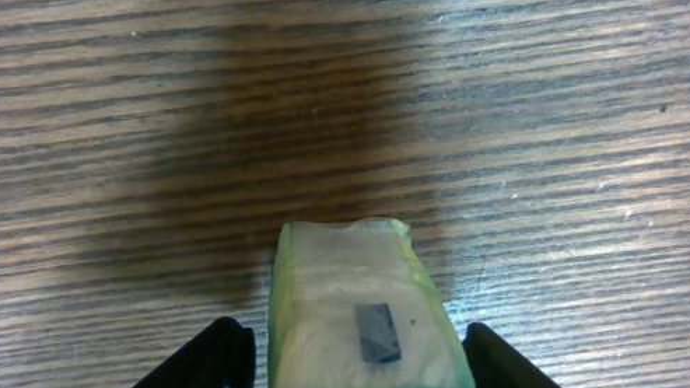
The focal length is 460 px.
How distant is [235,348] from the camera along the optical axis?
0.092 m

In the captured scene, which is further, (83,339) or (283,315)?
(83,339)

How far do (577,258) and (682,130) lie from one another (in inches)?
1.37

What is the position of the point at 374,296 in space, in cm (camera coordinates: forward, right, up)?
(7.8, 0.5, -1.7)

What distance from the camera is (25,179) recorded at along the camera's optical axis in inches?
3.76

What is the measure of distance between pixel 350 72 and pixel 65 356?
0.096m

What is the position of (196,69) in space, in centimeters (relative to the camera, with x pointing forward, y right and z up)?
(8.8, -2.9, 2.4)

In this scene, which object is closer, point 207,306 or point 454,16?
point 454,16

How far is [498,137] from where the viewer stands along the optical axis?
94mm

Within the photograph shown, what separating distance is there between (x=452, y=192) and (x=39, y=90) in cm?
8.6

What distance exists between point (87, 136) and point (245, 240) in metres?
0.038

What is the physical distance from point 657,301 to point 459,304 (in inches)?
1.91

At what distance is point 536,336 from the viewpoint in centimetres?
11.2

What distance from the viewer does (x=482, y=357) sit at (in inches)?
3.17

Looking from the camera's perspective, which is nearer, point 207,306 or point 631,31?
point 631,31

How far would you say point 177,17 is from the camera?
85 mm

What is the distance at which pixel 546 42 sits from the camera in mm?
87

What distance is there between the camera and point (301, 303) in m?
0.076

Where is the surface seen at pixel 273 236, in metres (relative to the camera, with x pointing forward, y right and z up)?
(0.101, -0.016, -0.009)

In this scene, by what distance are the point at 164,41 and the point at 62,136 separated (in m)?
0.029

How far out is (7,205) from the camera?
97mm
